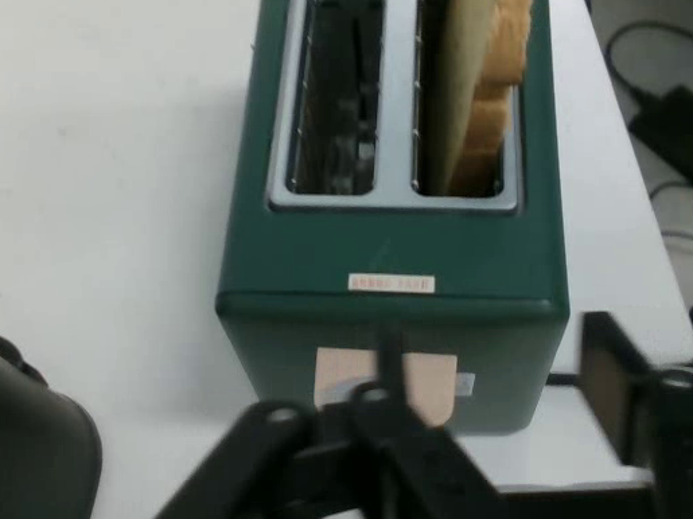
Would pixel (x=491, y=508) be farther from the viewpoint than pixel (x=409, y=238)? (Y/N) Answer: N
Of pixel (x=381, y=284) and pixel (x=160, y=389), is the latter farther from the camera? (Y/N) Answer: Y
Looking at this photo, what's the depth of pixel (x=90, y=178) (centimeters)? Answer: 52.7 cm
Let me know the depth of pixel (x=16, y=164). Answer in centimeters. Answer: 53.7 cm
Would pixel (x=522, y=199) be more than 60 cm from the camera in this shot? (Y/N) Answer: N
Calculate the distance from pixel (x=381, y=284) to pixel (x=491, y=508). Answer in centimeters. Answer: 17.6 cm
